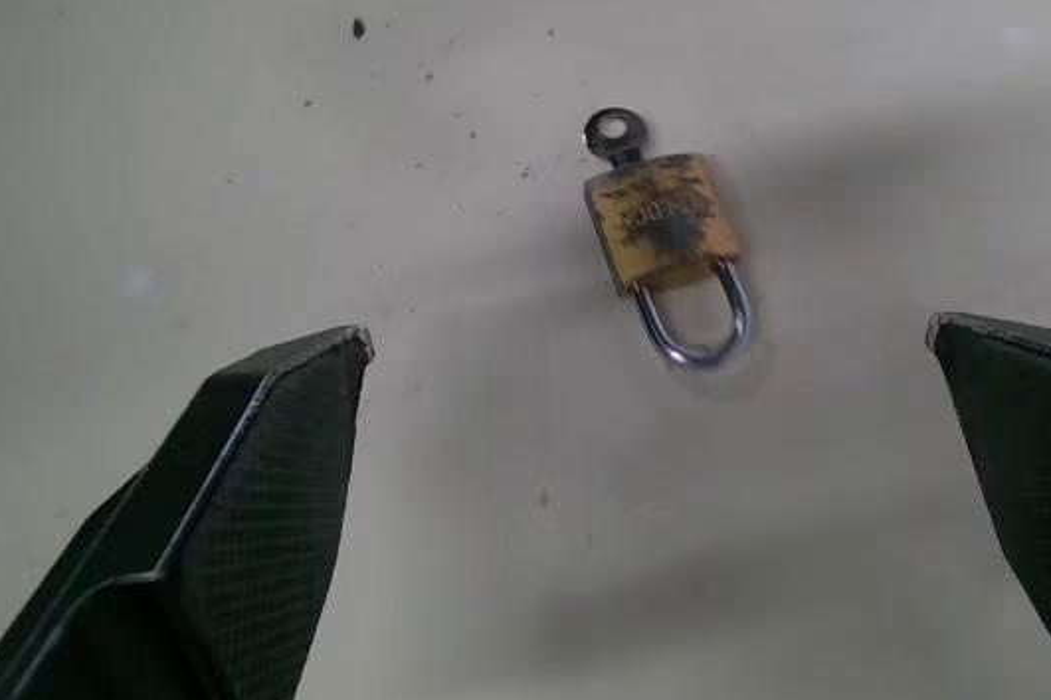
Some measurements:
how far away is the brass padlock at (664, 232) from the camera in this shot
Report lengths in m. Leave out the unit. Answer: 0.14
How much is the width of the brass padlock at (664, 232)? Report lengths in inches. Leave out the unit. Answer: 1
